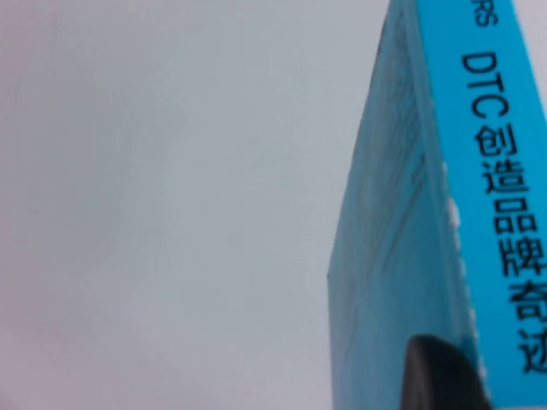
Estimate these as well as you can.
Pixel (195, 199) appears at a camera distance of 639 mm.
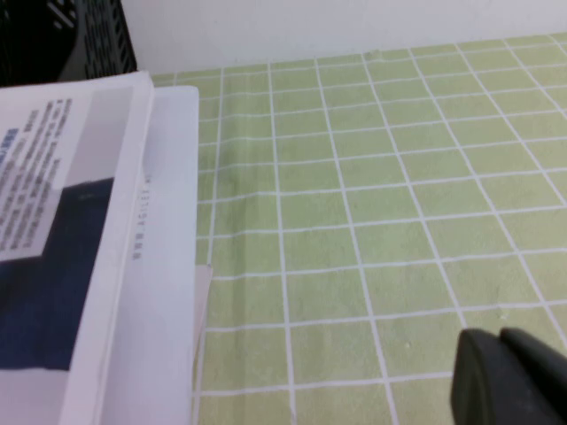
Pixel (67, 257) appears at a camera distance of 162 mm.
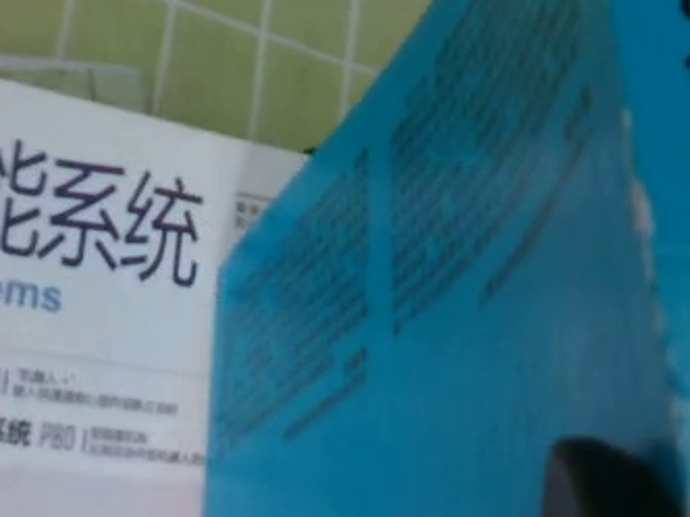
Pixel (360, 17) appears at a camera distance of 482 mm.
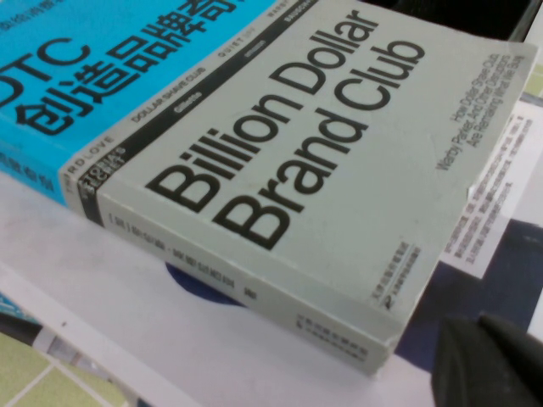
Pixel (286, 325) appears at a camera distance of 159 mm.
